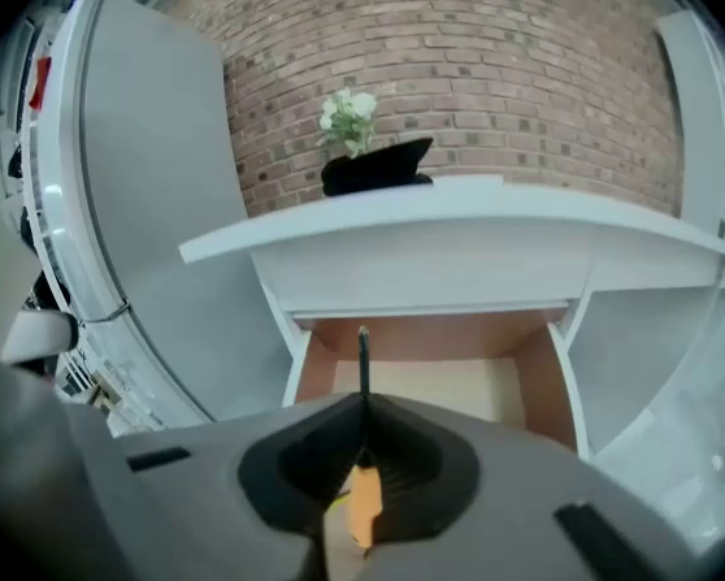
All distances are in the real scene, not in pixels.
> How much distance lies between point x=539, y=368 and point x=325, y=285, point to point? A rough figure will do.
10 in
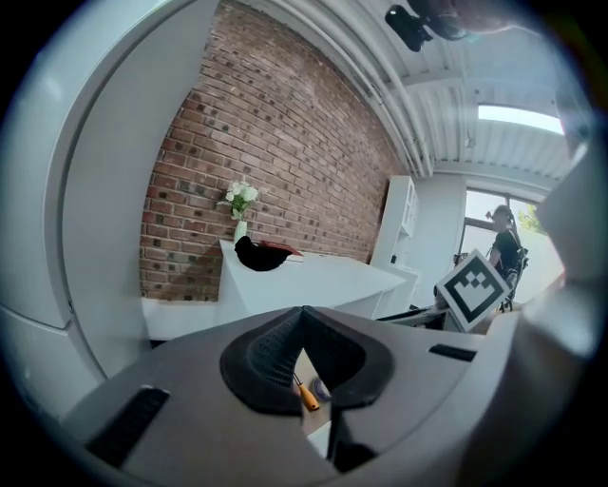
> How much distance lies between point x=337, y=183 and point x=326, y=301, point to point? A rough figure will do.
41 in
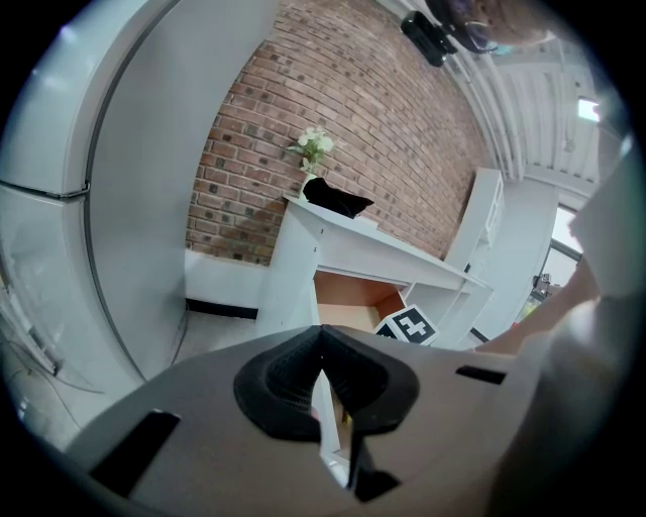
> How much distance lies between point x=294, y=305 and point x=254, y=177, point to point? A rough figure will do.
23 in
